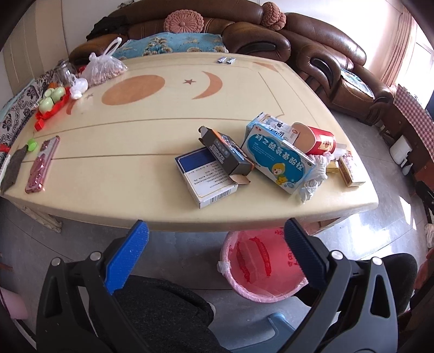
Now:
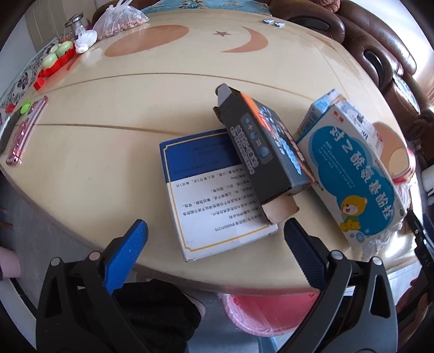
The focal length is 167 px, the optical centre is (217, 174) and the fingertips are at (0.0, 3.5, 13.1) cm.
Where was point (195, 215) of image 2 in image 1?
[200, 183]
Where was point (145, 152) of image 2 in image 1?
[164, 165]
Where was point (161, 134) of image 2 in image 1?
[171, 155]
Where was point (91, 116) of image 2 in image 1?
[115, 149]
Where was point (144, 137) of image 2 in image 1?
[161, 158]
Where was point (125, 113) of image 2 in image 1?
[143, 146]
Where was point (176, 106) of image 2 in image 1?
[175, 139]
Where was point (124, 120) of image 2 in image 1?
[143, 150]
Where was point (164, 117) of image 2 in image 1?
[170, 146]
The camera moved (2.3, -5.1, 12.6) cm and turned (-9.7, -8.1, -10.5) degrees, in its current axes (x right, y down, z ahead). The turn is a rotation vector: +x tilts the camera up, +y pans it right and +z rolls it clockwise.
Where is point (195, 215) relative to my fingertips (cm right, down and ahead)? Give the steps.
In image 1: (200, 183)
Lens distortion: small
Corrected for the turn = (200, 183) rotated by (9.7, 8.1, 10.5) degrees = (225, 154)
Shift in y = 154 − 215 = -61 px
Pixels from centre = 154 − 174 = -20 px
Depth = (focal length × move down − pixels from centre × move ahead) / shift = (167 × (-5.1) − (-20) × 12.6) / (-61) = (-851.7 − (-252)) / (-61) = -599.7 / (-61) = 9.8 cm
Right of the camera = (x − centre x) × depth / focal length = (195 − 217) × 9.8 / 167 = -1.3 cm
Down from the camera = (y − centre y) × depth / focal length = (215 − 174) × 9.8 / 167 = 2.4 cm
Offset = (right, down, depth) − fingertips = (-1.3, 2.4, 9.8) − (0.0, 3.5, 13.1) = (-1.3, -1.1, -3.3) cm
Between the fingers? no
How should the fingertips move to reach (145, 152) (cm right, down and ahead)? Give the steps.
In image 1: (164, 165)
Lens distortion: small
Corrected for the turn = (164, 165) rotated by (9.7, 8.1, 10.5) degrees = (193, 130)
Shift in x = 193 − 145 = 48 px
Pixels from centre = 193 − 217 = -24 px
Depth = (focal length × move right − pixels from centre × move ahead) / shift = (167 × 2.3 − (-24) × 12.6) / 48 = (384.1 − (-302.4)) / 48 = 686.5 / 48 = 14.3 cm
Right of the camera ≈ -6.6 cm
Down from the camera ≈ -2.1 cm
Offset = (right, down, depth) − fingertips = (-6.6, -2.1, 14.3) − (0.0, 3.5, 13.1) = (-6.6, -5.6, 1.2) cm
Between the fingers? no
